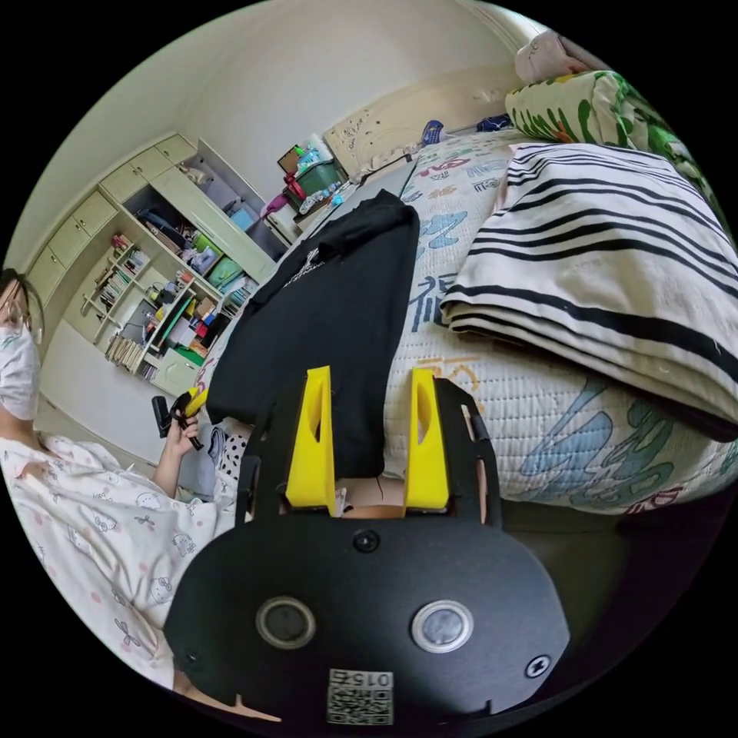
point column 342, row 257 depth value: 36.2 centimetres.
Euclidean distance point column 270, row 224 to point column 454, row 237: 236.8 centimetres.
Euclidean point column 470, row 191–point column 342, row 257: 26.8 centimetres.
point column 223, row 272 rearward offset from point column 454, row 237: 166.7 centimetres.
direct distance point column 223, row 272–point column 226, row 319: 57.4 centimetres.
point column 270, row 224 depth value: 181.8 centimetres.
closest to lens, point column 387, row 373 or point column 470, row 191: Point column 387, row 373.
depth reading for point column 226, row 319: 186.5 centimetres.
